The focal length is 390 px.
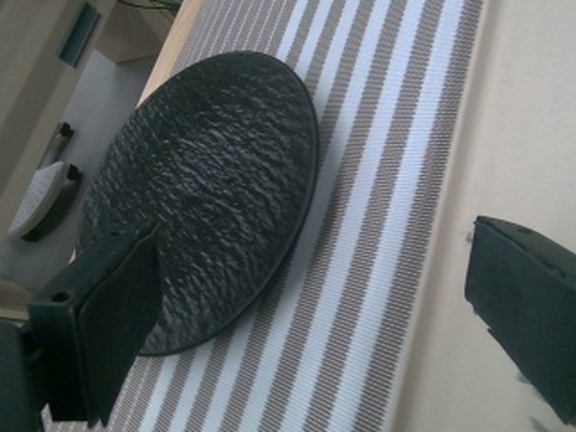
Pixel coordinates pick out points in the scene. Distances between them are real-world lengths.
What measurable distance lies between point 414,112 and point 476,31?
0.149 ft

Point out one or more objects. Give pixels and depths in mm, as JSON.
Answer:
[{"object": "plate", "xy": [206, 171], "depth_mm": 261}]

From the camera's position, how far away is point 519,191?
0.164 m

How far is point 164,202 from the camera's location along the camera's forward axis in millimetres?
272

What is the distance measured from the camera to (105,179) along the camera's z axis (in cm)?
30.1

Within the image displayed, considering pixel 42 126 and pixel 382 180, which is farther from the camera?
pixel 42 126

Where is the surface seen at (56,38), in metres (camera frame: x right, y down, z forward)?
(-0.714, -0.547, 1.168)

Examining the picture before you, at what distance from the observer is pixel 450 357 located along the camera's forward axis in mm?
156

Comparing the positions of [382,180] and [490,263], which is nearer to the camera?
[490,263]

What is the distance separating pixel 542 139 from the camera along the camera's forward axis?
0.167 m

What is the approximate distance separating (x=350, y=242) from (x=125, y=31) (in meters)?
1.689

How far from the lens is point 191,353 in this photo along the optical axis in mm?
226

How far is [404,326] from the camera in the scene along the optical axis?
0.170 meters

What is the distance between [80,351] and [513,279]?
0.082 metres

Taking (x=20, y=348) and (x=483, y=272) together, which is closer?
(x=20, y=348)

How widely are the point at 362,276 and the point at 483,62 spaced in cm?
11.8

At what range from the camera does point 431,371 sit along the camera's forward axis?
0.157 metres

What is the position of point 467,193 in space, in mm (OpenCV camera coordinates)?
(79, -10, 174)
